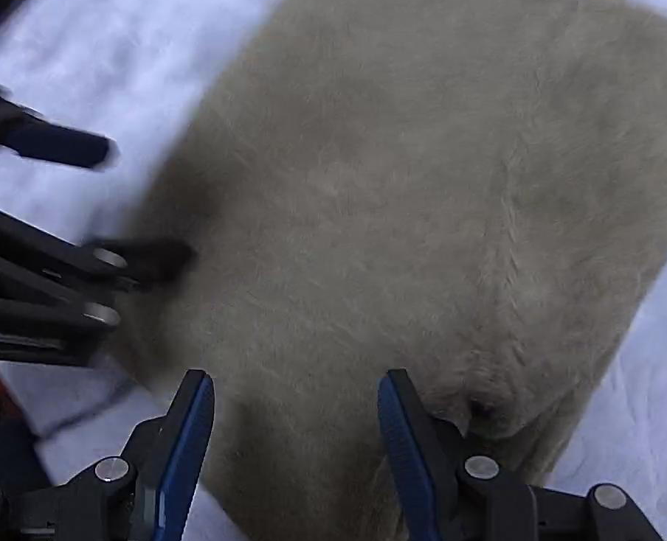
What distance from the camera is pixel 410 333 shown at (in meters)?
0.149

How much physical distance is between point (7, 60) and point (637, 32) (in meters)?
0.558

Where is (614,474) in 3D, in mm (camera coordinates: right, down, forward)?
(104, 73, 130)

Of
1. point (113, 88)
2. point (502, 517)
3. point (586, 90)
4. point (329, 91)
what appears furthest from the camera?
point (113, 88)

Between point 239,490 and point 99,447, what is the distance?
9.5 cm

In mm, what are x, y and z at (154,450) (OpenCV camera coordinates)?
(-35, 36, 80)

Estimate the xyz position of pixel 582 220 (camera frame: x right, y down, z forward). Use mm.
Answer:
(89, -17, 144)

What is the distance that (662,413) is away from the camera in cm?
12.9

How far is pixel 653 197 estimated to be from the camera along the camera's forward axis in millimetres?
137

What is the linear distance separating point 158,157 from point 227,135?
60 millimetres

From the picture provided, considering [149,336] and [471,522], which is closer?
[471,522]

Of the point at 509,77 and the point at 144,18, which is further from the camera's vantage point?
the point at 144,18

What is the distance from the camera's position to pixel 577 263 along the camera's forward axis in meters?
0.140

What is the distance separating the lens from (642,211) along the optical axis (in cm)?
13.8

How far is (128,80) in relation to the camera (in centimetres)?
27.0

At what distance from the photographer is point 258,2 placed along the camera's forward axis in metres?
0.244

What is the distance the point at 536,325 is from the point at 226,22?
244mm

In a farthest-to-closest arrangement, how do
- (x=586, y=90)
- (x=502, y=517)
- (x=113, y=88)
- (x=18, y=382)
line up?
(x=113, y=88), (x=18, y=382), (x=586, y=90), (x=502, y=517)

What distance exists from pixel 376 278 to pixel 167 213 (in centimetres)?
11.1

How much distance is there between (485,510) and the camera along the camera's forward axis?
0.219 ft

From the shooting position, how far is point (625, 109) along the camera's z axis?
147 mm

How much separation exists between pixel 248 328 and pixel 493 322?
91mm
